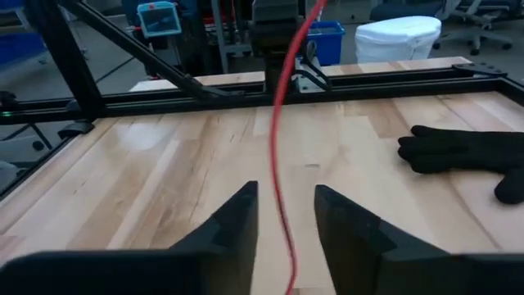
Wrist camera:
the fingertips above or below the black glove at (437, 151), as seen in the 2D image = Below.
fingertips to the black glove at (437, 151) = 27.3cm.
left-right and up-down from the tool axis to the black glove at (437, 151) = 19.0cm right, then 5.4cm down.
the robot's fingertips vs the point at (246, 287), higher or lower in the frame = Higher.
